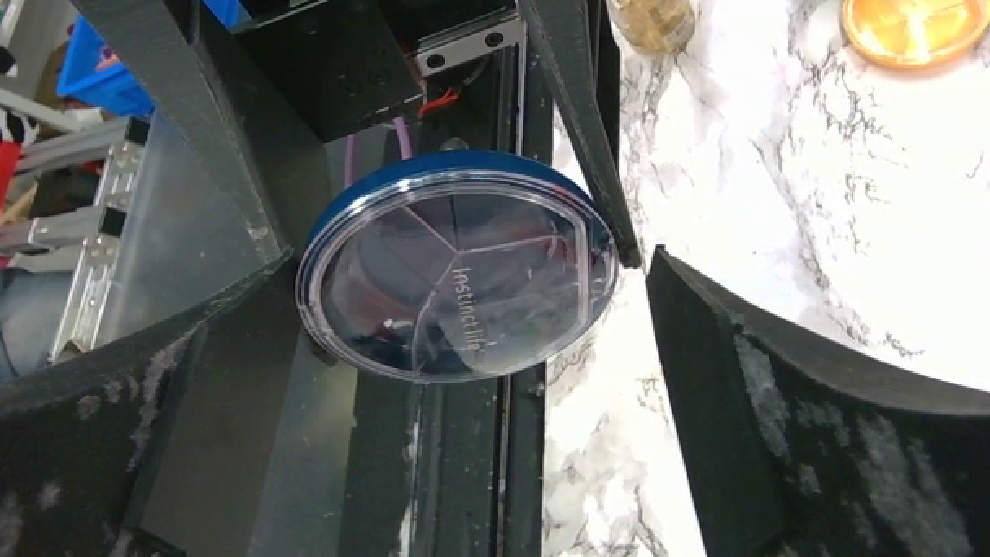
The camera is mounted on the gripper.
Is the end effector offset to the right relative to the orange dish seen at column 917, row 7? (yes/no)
no
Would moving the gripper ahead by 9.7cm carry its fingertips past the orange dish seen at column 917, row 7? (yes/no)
no
